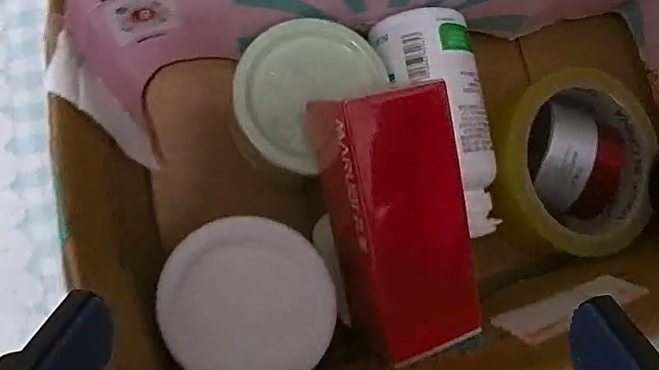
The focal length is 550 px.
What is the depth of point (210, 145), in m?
0.239
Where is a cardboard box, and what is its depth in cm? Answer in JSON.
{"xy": [124, 214], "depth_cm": 19.1}
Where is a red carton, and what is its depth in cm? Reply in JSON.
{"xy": [389, 171], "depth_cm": 16.7}
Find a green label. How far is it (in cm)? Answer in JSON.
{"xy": [453, 35], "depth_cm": 23.2}
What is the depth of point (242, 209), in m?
0.237
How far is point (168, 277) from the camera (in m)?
0.184
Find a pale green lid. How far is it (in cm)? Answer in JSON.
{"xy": [296, 63], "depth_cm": 21.7}
